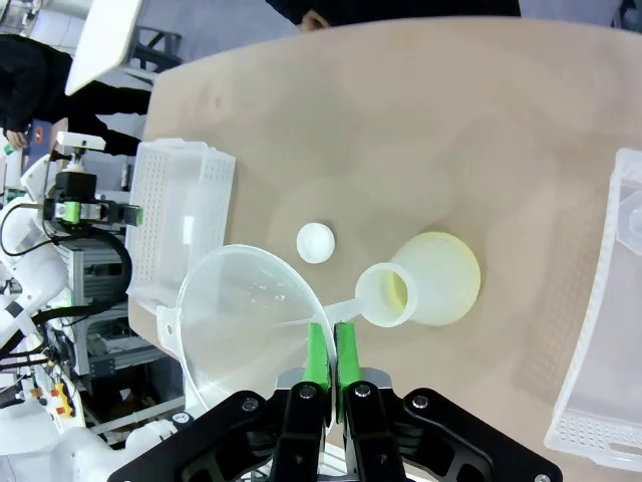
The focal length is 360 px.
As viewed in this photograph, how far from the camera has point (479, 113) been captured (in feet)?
1.237

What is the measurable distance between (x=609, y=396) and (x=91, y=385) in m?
2.480

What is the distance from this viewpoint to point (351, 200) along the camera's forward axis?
0.467m

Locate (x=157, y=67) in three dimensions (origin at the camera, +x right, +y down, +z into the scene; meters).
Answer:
(-1.058, -1.148, 1.989)

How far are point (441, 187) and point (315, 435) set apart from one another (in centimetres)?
36.9

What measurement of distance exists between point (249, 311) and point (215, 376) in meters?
0.038

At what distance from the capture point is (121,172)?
2263 mm

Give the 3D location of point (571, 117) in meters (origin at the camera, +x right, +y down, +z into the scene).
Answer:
(0.276, -0.142, 0.320)

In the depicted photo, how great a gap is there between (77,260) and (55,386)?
677 millimetres

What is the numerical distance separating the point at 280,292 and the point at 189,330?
0.051 meters

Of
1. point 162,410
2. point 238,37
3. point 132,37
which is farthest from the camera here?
point 162,410

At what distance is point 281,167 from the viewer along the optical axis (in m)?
0.524

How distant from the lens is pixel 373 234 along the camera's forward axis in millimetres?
450

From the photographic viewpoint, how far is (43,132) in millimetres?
1156

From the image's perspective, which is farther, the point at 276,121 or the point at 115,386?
the point at 115,386

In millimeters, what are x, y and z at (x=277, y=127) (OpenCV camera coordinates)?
(-68, -180, 529)

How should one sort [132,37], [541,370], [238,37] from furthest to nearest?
[238,37], [132,37], [541,370]

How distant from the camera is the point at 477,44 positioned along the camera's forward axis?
0.371m

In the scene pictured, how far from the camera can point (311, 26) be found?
650 millimetres

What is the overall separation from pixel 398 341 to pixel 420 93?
1.009ft

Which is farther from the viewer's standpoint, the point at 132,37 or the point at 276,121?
the point at 132,37

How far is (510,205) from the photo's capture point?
364 mm

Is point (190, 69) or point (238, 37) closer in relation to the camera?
point (190, 69)
